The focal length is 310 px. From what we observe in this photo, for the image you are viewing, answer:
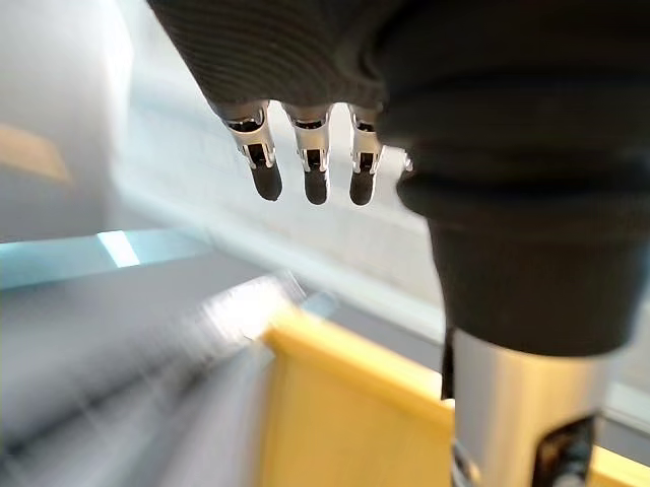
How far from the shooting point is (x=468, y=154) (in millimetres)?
51

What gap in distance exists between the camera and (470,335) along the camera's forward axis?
0.06 m

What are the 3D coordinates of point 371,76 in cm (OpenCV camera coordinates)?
(0.7, -3.5, 6.2)

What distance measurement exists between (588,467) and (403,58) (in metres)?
0.08

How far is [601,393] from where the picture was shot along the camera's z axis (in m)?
0.06

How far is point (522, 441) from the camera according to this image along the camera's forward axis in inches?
2.39

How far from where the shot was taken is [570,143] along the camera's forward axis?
0.04 m

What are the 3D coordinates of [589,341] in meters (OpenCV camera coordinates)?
(0.044, 0.015, 0.053)

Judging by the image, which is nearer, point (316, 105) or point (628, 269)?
point (628, 269)

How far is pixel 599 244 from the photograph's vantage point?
0.05 m

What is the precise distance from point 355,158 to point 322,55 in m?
0.09

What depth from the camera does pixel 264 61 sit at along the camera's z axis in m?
0.07

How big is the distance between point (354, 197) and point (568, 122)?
0.16 metres

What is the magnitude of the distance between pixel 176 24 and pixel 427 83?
0.167ft

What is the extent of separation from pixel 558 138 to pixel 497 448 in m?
0.06

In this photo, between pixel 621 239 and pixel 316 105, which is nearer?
pixel 621 239

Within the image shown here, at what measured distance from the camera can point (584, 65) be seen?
0.04m

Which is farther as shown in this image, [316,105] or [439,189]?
[316,105]

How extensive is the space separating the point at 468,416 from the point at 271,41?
0.09m

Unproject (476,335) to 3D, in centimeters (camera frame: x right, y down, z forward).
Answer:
(2.8, 1.7, 6.2)

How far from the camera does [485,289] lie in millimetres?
57
